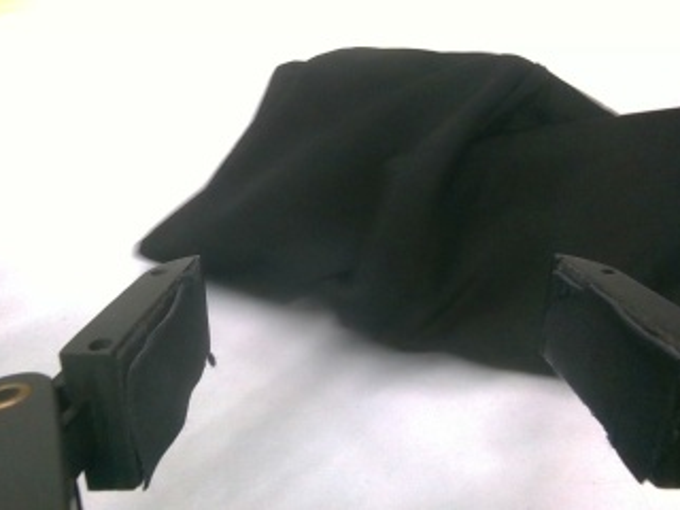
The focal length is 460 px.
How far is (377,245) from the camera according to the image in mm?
165

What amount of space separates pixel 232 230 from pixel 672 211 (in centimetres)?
17.3

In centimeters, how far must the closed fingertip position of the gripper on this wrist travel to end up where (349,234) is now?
5.8

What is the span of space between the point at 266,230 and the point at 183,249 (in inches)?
1.20

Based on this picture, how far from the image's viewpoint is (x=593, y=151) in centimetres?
19.5

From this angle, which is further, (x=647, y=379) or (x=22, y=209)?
(x=22, y=209)

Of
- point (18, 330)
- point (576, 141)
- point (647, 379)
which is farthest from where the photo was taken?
point (576, 141)

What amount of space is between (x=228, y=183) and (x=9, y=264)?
81 millimetres

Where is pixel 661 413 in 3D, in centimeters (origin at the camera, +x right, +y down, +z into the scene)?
(4.8, 2.4, 6.9)

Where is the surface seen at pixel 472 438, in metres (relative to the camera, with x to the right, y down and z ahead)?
(0.042, 0.059, 0.148)

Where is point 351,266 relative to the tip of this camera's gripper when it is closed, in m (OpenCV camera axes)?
(-0.003, -0.002, 0.053)

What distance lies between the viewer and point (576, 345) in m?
0.088

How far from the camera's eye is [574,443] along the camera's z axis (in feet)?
0.499

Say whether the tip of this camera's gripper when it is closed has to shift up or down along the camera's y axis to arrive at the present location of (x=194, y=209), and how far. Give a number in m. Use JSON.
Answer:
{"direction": "up", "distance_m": 0.024}

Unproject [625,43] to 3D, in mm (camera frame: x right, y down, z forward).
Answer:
(188, -140, 306)

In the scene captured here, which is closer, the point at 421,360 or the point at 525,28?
the point at 421,360

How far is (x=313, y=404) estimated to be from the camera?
0.480 ft

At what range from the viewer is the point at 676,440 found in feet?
0.225

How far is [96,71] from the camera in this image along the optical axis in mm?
216

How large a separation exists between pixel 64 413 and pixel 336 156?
131 millimetres

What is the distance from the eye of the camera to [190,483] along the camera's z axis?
0.129m

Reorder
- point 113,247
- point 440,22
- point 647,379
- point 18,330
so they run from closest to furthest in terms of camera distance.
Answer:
point 647,379
point 18,330
point 113,247
point 440,22

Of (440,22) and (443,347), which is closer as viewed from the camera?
(443,347)

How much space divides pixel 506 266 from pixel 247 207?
0.098 meters

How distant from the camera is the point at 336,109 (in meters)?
0.185

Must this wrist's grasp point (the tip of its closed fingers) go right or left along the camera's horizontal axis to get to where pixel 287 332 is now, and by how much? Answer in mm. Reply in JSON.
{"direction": "left", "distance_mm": 26}

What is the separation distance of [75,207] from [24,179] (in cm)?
2.6
